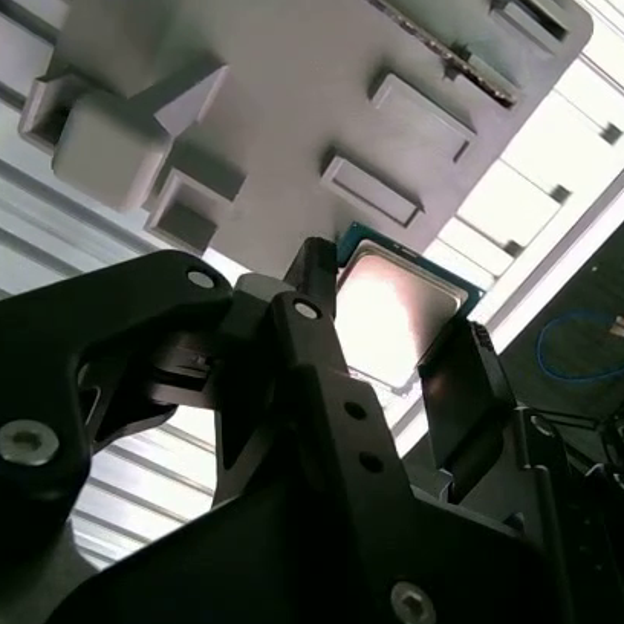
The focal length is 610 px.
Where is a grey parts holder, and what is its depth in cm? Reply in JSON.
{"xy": [355, 109], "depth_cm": 31.0}
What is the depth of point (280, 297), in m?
0.111
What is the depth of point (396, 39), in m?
0.293
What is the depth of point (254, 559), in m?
0.069
